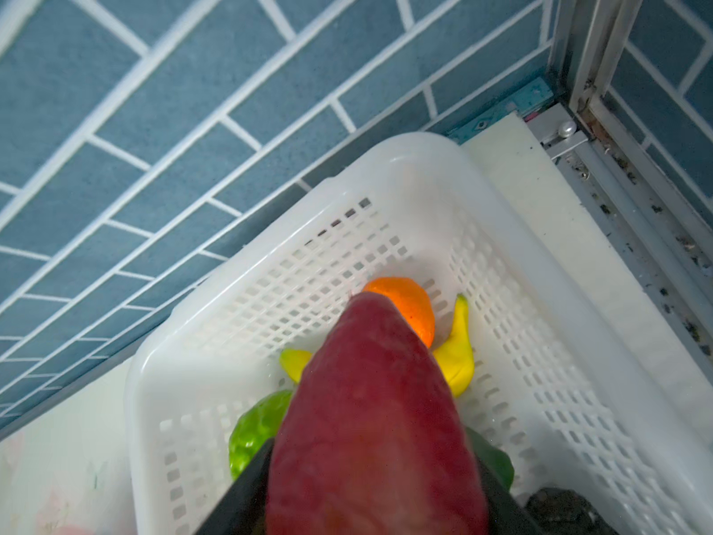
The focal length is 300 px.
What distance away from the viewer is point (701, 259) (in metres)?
0.223

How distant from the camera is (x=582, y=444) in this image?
0.155 metres

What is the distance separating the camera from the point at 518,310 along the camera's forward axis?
0.493ft

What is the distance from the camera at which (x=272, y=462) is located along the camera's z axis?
0.237 ft

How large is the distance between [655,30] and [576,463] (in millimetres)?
261

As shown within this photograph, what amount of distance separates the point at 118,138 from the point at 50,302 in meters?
0.212

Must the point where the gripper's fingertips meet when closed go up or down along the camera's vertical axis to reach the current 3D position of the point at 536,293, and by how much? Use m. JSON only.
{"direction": "up", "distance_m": 0.044}

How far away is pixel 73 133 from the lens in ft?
0.575

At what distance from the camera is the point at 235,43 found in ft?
0.546

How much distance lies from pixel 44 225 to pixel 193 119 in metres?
0.137

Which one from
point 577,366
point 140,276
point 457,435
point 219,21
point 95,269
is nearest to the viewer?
point 457,435

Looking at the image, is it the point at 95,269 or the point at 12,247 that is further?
the point at 95,269

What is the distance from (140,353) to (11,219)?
0.117 m

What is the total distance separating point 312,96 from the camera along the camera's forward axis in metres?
0.207

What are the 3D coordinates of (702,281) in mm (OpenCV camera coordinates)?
(255, 10, 218)

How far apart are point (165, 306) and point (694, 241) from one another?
520 millimetres

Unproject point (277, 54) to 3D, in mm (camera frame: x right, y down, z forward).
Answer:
(-45, -115, 179)

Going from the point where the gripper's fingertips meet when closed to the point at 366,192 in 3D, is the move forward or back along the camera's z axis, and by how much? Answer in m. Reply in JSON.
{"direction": "forward", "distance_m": 0.082}

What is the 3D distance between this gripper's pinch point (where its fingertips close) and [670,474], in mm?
104

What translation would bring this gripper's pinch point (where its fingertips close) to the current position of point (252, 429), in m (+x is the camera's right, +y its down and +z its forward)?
(-0.070, 0.048, 0.107)

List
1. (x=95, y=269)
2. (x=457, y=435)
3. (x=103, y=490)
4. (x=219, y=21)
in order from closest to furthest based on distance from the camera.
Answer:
(x=457, y=435) → (x=219, y=21) → (x=95, y=269) → (x=103, y=490)

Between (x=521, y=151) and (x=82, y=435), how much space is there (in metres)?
0.599

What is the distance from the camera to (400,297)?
0.677 ft

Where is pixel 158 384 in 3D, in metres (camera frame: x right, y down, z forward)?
(-0.142, 0.079, 0.215)

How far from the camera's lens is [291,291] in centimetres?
21.7

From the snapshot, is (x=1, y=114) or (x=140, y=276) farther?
(x=140, y=276)

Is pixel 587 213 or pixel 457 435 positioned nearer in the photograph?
pixel 457 435
